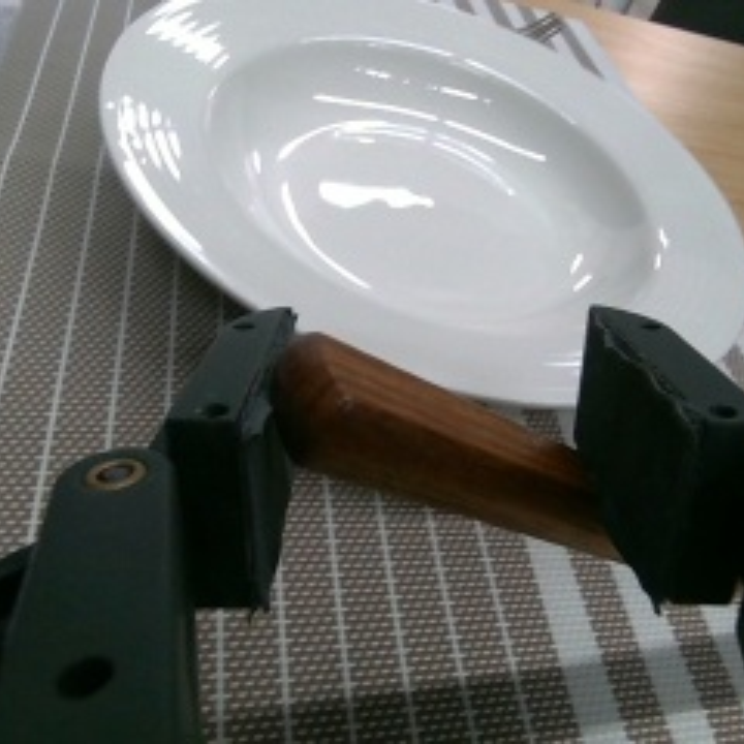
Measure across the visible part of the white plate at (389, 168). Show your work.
Actual span ≈ 19.9 cm
Opposite edges: (109, 57), (743, 319)
Span in pixels = √((743 − 109)² + (319 − 57)²) = 686 px
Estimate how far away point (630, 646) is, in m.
0.161
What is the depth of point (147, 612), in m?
0.055
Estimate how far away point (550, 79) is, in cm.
27.9
